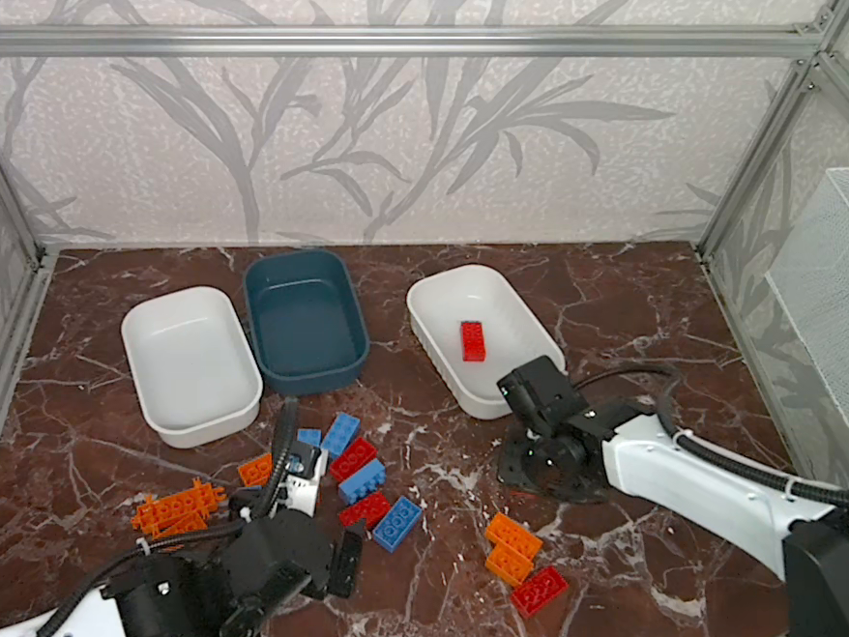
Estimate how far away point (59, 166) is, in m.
1.142
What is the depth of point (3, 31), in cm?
95.9
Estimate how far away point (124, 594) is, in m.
0.532
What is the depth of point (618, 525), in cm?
92.0
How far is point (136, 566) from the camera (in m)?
0.565
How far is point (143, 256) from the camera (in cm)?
122.2
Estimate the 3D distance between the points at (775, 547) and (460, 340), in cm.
62.7
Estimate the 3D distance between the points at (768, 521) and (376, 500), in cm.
50.9
